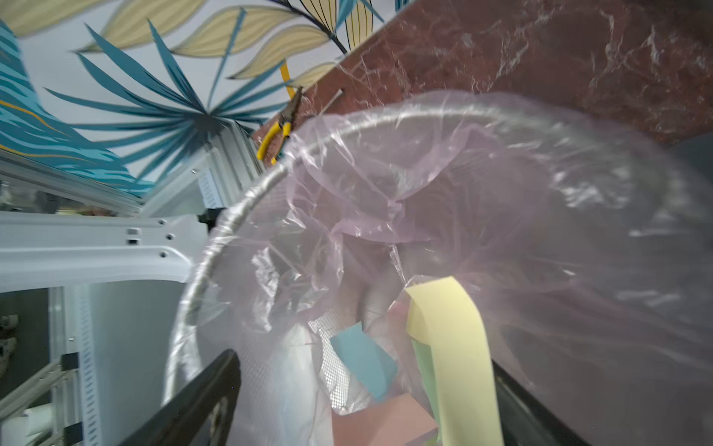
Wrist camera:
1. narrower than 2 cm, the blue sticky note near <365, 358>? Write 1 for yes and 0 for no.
0
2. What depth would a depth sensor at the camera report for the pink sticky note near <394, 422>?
18 cm
